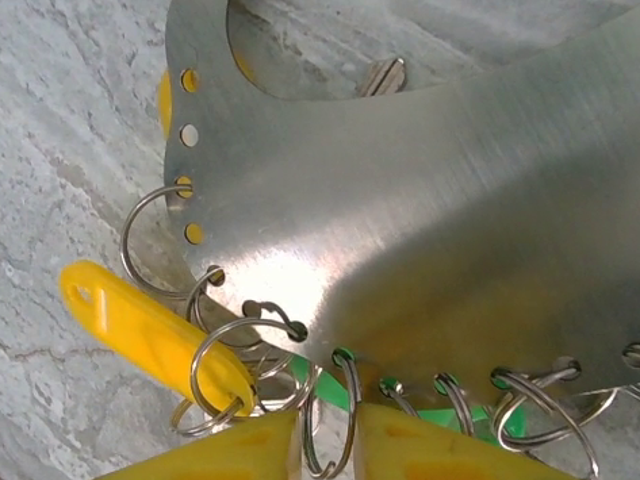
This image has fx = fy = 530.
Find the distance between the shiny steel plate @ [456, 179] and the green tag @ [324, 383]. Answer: Somewhere around 0.047 metres.
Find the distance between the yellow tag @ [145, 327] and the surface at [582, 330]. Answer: Somewhere around 0.080 metres.
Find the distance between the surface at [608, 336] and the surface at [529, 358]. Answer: Somewhere around 0.012 metres.
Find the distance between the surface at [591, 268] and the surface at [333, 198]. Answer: Somewhere around 0.042 metres.
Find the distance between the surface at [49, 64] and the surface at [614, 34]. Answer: Somewhere around 0.112 metres.
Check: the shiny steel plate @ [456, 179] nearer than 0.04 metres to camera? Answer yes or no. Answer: no
